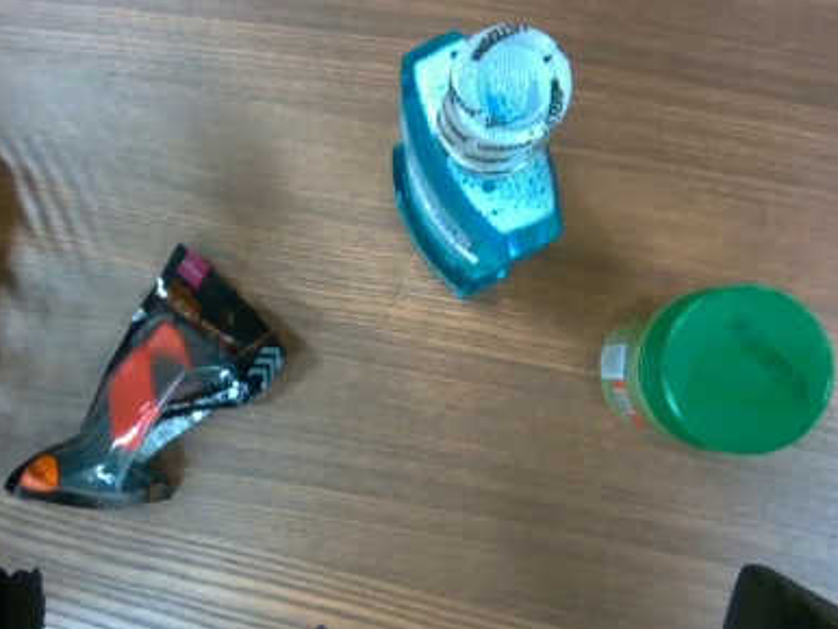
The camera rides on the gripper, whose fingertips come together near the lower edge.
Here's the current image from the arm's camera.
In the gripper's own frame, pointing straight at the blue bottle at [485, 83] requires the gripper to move up.
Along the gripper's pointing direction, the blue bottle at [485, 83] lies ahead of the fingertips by 0.117 m.
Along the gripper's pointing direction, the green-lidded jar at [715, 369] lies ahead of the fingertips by 0.164 m.
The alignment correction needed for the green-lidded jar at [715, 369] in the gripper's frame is 0.128 m right and 0.048 m down.
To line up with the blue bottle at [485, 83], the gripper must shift right.
